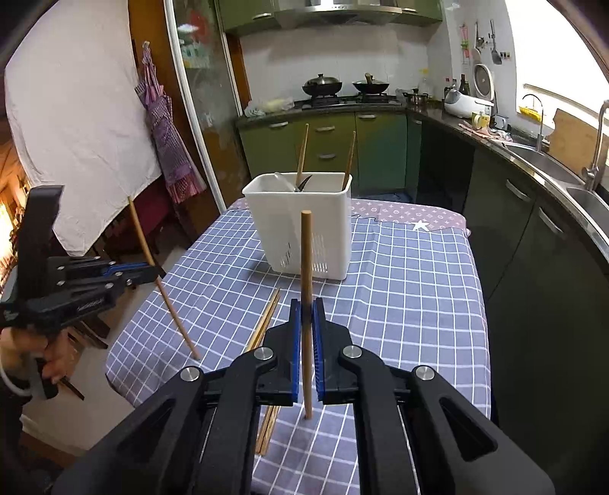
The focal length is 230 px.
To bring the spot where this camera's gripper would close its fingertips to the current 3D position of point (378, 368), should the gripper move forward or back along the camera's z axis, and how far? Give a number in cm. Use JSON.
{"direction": "back", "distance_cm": 6.2}

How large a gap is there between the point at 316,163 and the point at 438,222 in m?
1.46

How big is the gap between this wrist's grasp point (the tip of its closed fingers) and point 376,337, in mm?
201

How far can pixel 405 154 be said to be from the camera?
1.62 meters

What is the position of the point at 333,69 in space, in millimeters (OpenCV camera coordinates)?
(278, -1627, 1627)

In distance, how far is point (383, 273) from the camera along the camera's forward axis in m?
0.37

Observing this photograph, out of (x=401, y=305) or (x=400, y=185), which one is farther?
(x=400, y=185)

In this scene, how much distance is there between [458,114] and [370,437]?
1617 mm

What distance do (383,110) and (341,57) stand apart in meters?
0.76

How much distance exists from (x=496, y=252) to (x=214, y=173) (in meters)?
1.47

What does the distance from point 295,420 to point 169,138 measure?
1.36 m

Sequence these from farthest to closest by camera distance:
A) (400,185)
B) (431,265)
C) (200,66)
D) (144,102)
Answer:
(400,185) > (200,66) > (144,102) > (431,265)

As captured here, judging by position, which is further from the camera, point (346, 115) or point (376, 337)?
point (346, 115)

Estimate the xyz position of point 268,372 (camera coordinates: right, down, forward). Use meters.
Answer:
(-0.012, 0.044, 0.076)

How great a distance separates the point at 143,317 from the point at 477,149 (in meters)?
1.21

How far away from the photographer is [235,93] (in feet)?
5.08

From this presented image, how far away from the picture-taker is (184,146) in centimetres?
112.9

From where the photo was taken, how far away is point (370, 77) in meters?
1.32

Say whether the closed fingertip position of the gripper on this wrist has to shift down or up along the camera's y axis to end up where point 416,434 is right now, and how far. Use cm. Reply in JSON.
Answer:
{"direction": "down", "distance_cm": 1.8}

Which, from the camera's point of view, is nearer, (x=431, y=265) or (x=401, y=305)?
(x=401, y=305)

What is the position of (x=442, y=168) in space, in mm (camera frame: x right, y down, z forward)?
(777, -459, 1073)

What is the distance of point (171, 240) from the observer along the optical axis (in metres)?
1.90

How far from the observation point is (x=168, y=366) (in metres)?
0.28

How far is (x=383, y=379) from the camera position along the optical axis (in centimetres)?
6.3

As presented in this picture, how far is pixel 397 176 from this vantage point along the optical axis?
176.2 cm

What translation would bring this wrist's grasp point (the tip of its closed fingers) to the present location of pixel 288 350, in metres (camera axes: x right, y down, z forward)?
(-0.007, 0.003, -0.043)

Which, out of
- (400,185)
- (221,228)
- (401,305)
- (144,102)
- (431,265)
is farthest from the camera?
(400,185)
